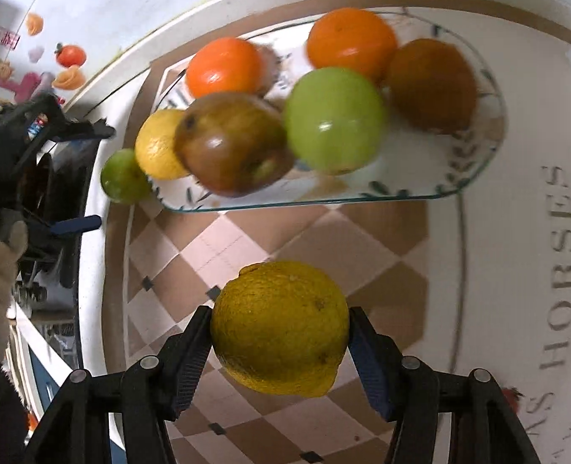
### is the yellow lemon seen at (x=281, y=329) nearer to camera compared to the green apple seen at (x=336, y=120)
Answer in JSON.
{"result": true}

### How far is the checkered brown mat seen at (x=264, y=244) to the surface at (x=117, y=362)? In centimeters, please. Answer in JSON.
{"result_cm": 21.7}

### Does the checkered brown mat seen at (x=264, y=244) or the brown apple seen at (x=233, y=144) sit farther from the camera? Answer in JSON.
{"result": "checkered brown mat"}

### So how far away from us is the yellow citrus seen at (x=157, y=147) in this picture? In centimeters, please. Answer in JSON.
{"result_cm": 14.5}

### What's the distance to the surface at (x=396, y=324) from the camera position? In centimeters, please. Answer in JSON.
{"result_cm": 13.3}

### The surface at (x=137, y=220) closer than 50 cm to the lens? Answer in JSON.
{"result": true}

